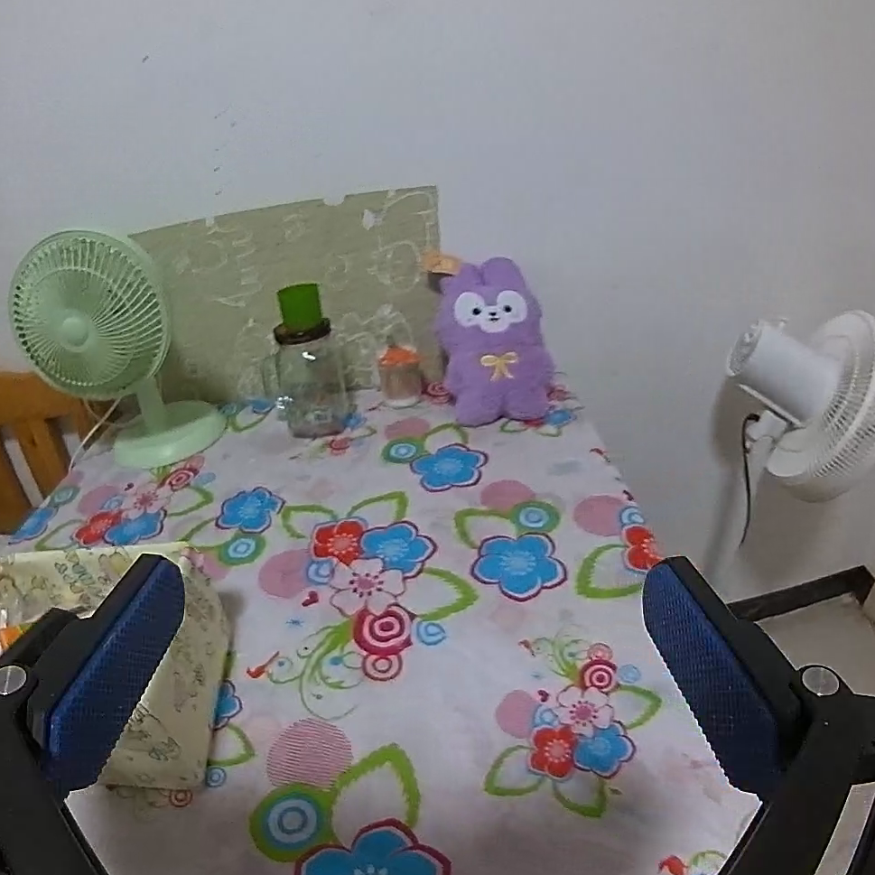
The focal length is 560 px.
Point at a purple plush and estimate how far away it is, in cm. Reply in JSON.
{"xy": [488, 319], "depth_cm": 68.5}
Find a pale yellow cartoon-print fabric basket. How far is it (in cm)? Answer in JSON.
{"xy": [162, 751], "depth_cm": 25.0}
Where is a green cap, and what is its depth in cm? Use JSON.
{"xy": [298, 302], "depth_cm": 64.9}
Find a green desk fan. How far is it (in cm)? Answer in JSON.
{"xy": [88, 302], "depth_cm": 53.8}
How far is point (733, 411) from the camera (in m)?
0.849
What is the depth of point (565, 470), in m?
0.577
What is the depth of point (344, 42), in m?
0.623
